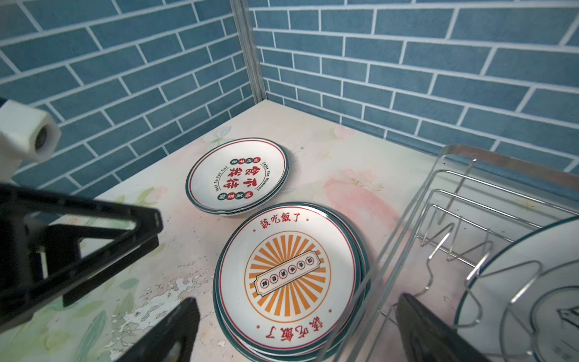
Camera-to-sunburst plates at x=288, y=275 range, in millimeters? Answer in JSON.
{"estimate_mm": 269}
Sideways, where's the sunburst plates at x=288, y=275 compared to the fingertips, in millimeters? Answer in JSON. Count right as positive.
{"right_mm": -5}
